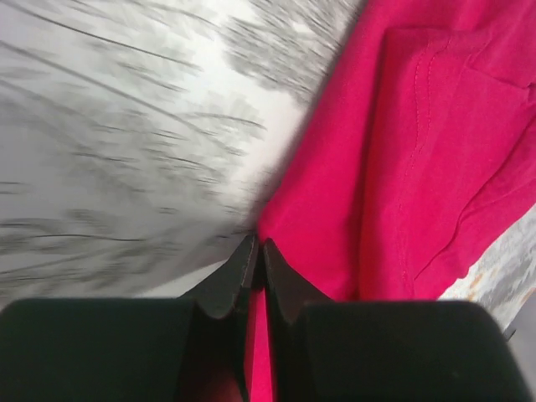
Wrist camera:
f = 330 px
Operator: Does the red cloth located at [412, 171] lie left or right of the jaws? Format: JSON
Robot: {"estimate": "right"}
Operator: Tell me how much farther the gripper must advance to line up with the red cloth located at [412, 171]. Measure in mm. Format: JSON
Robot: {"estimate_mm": 38}
